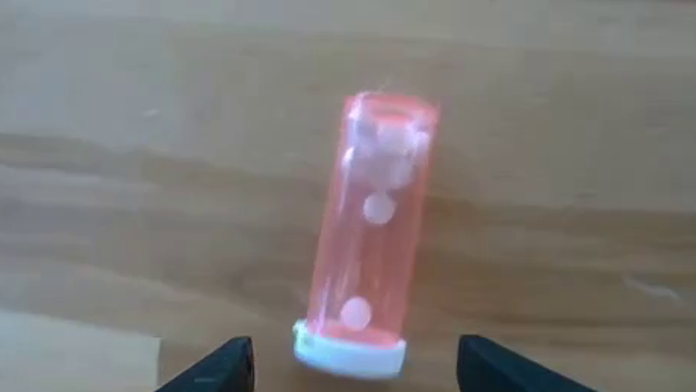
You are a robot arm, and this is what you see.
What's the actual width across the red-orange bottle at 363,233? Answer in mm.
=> 26
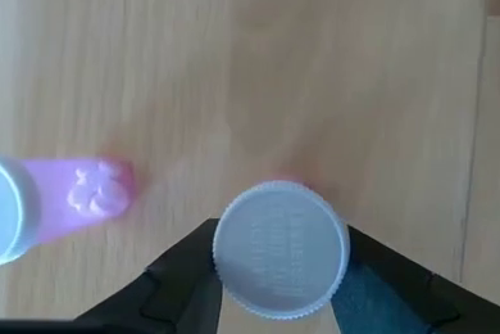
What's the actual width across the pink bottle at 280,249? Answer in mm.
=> 27
